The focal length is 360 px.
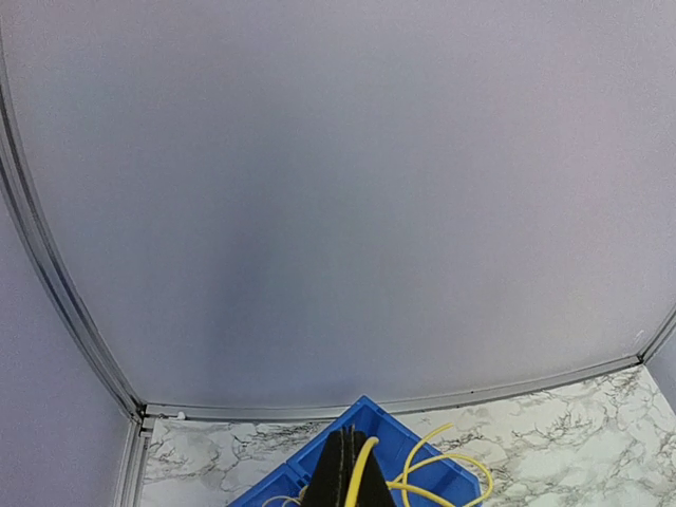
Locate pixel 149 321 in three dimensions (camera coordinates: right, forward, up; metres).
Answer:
(-0.266, 0.431, -0.083)

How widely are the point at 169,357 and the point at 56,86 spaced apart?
398mm

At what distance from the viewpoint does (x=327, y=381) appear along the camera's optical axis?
21.52 inches

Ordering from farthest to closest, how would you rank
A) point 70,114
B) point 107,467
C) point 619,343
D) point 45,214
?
1. point 619,343
2. point 107,467
3. point 45,214
4. point 70,114

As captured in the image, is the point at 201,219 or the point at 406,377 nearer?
the point at 201,219

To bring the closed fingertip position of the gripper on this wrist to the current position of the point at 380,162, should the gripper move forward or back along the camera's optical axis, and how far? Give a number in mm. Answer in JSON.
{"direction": "forward", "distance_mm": 238}

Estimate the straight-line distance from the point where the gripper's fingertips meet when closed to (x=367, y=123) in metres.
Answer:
0.277

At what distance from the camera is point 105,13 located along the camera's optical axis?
20.5 centimetres

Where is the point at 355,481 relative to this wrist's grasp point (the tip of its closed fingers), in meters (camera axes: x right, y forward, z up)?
(0.001, -0.027, 0.006)

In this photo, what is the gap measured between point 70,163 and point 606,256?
0.713m

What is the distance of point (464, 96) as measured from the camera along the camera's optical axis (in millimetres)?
296

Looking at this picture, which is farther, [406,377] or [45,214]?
[406,377]

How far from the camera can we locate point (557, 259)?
0.439 metres

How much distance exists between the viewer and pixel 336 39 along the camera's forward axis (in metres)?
0.256

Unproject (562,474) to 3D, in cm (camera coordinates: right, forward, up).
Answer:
(38.4, 47.0, -37.8)

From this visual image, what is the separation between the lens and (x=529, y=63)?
0.906 feet

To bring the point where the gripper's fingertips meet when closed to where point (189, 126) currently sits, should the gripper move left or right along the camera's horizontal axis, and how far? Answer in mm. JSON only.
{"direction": "left", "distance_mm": 141}

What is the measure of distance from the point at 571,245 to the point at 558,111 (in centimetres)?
20.2

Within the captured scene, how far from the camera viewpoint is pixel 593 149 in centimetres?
33.8

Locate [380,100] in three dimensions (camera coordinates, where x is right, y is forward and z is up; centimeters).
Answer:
(3.2, 29.3, 14.1)

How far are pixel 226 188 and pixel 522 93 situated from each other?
0.307 meters

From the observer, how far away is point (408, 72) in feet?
0.915

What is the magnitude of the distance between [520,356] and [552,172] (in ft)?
1.180

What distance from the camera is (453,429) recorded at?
556 millimetres

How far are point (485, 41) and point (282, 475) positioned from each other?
52.6cm

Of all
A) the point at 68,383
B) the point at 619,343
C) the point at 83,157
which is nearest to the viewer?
the point at 83,157
